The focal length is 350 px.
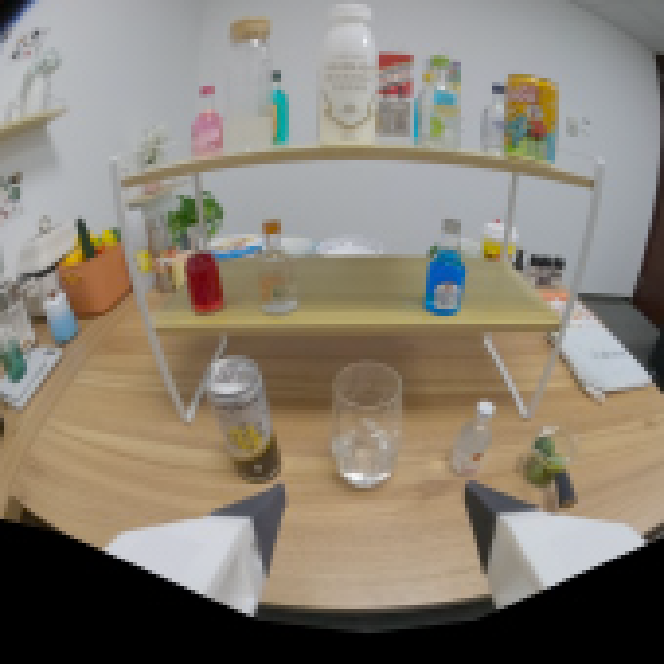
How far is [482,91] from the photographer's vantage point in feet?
5.051

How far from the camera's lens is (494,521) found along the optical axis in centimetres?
8.8

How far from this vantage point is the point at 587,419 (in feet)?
1.273

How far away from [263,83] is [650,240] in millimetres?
3193

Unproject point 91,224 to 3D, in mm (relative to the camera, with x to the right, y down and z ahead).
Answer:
(-947, -404, 1022)

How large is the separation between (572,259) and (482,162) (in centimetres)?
252.6

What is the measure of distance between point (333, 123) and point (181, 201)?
4.611 feet

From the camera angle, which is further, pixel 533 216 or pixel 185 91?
pixel 533 216

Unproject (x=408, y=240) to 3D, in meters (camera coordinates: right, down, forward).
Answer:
(0.485, -0.597, 2.118)

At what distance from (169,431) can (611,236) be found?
297.6 centimetres

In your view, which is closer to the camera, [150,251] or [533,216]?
[150,251]

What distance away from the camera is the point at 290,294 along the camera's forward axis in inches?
13.82

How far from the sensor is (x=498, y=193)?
1.893m

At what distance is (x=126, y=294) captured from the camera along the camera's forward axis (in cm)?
80.5

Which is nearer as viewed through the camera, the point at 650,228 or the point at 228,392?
the point at 228,392

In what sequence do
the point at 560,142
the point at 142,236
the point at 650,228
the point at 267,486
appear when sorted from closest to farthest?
1. the point at 267,486
2. the point at 142,236
3. the point at 560,142
4. the point at 650,228

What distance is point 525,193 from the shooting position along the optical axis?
186.8cm

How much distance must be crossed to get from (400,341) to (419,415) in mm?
177

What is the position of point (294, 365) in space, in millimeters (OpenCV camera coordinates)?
(-60, 53, 541)

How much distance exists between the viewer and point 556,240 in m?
2.017

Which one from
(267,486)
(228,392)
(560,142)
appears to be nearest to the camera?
(228,392)

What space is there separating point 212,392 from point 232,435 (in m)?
0.052

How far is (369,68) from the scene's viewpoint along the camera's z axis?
22.3cm
